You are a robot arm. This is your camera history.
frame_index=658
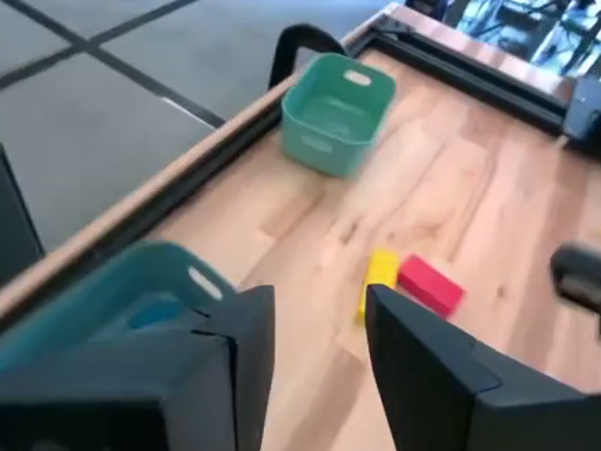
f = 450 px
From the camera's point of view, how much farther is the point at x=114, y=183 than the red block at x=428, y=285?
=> approximately 1.080 m
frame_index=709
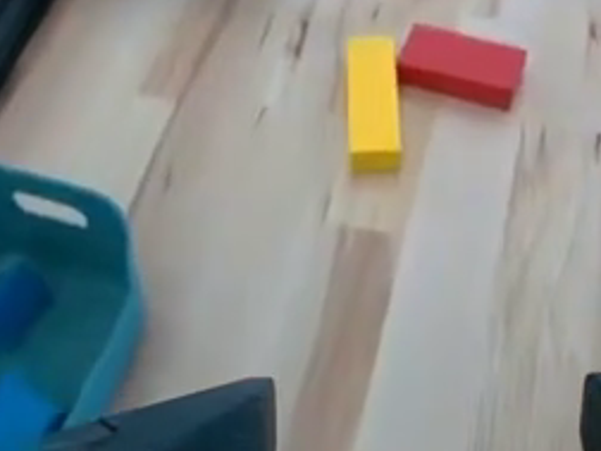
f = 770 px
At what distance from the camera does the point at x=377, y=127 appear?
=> approximately 0.370 m
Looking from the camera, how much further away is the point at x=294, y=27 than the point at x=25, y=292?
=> approximately 0.093 m
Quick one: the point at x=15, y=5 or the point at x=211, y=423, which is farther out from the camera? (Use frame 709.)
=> the point at x=15, y=5
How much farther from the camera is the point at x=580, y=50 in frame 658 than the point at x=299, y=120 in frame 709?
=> 2.224 m
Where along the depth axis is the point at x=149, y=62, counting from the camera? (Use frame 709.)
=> approximately 0.425 m
